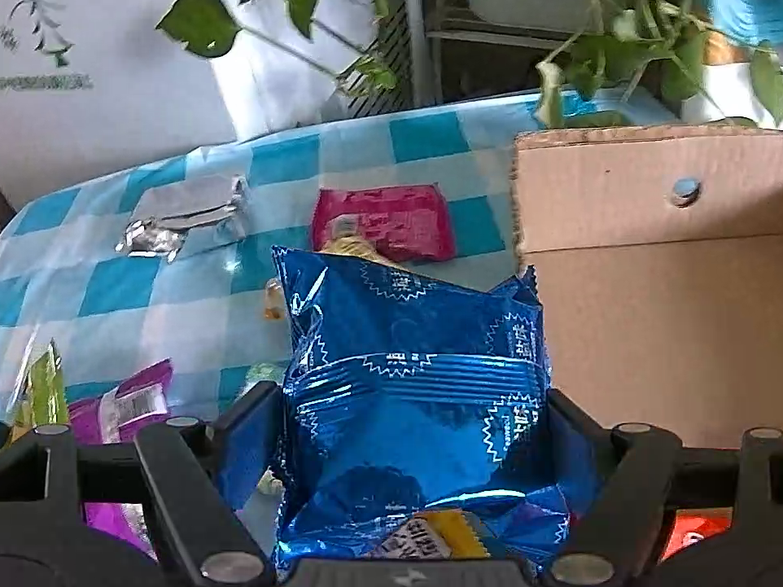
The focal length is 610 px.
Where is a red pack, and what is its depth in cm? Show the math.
Pixel: (407, 221)
Endpoints: (311, 227), (449, 221)
Apparent size = √((449 - 311)² + (227 - 221)²) = 138 px
True size ≈ 8.7 cm
Depth = focal length · true size / apparent size = 610 · 8.7 / 138 = 38.5 cm
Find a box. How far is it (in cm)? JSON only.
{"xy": [719, 280], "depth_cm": 30.2}
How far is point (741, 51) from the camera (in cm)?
39.7
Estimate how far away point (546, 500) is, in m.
0.112
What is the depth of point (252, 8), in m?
0.450
